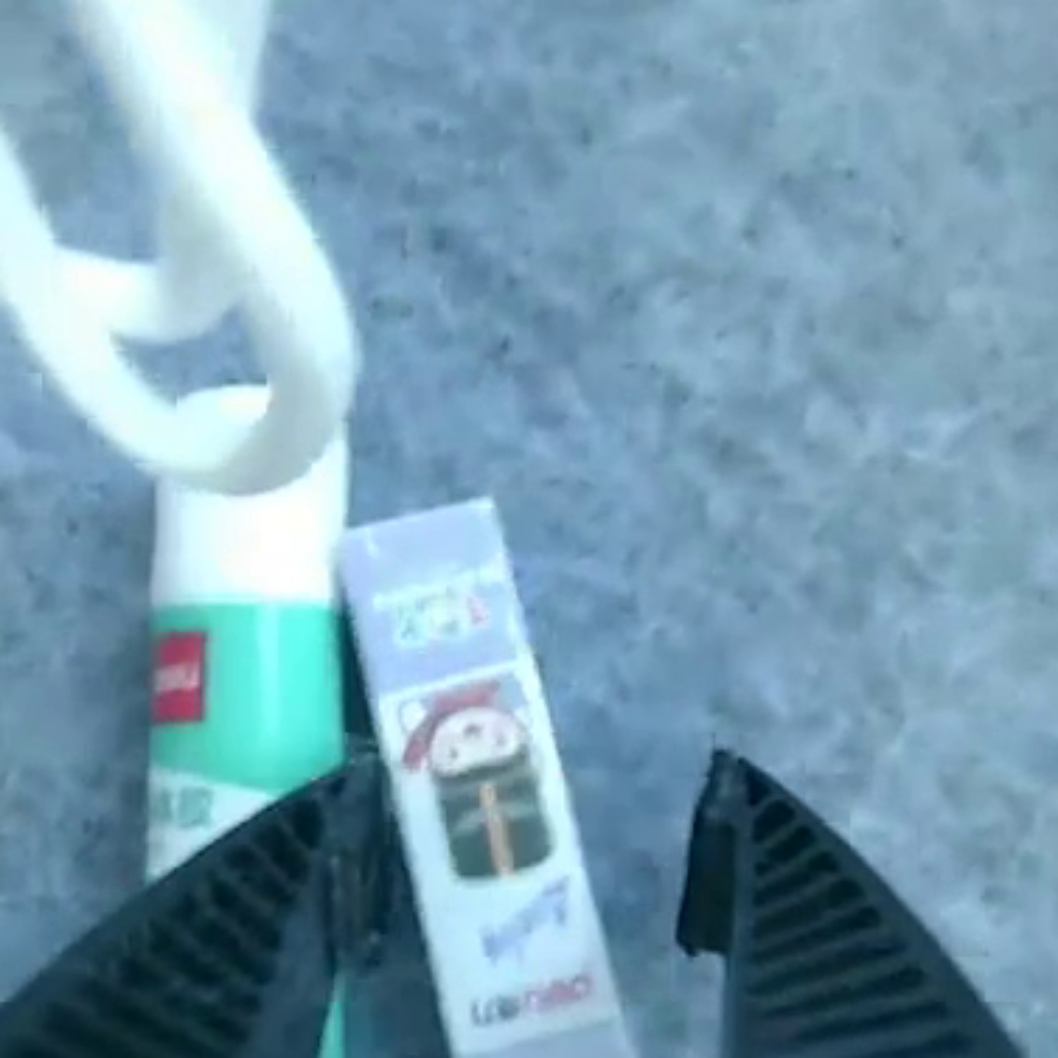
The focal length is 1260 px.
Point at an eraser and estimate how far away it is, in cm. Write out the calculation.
Position in the image: (517, 947)
Edges: (404, 849), (570, 806)
Apparent size = sqrt((570 - 404)^2 + (849 - 806)^2) = 171 px
True size: about 1.7 cm
Depth = focal length * true size / apparent size = 1260 * 1.7 / 171 = 12.5 cm
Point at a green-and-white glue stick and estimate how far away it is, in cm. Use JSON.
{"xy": [251, 728], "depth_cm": 13.4}
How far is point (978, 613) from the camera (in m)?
0.139
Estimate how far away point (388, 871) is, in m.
0.135
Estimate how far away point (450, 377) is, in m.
0.148
